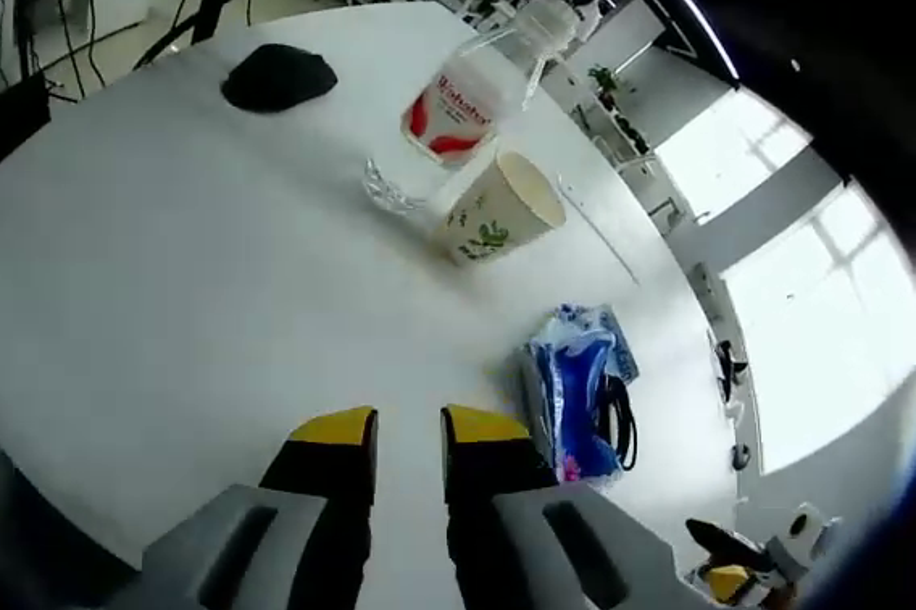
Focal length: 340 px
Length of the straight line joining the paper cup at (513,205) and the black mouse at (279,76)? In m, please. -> 0.194 meters
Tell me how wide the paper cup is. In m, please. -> 0.055 meters
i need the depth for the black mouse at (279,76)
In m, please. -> 0.217 meters
